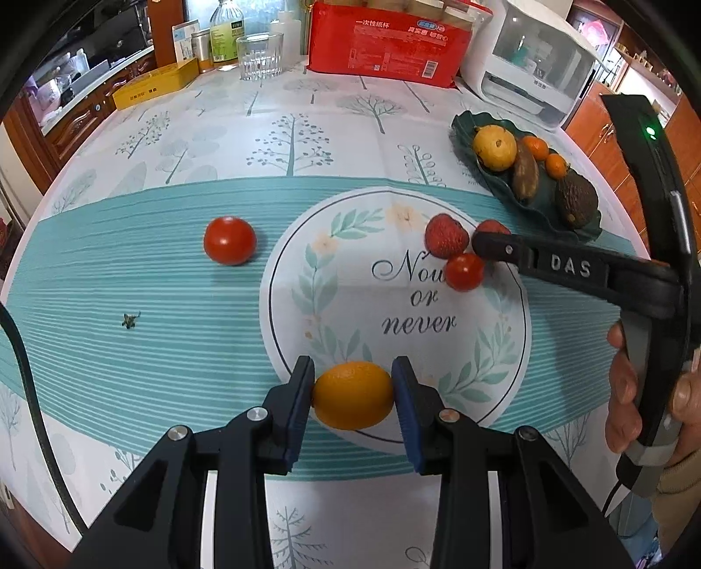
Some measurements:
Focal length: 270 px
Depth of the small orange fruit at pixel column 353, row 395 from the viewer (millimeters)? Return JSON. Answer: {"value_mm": 101}
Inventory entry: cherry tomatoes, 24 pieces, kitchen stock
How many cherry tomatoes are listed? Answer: 24 pieces
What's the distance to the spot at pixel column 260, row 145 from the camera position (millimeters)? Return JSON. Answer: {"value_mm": 237}
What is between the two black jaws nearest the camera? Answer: A round orange fruit
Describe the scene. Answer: A black gripper holds an orange fruit over a table with a white and teal tablecloth, while a hand holds another black gripper at the right. Small red fruits lie on the cloth, and a dark green dish of mixed produce sits toward the back. A red package, a drinking glass, a bottle and a white appliance are along the far edge.
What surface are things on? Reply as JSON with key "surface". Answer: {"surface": "table with a patterned tablecloth"}
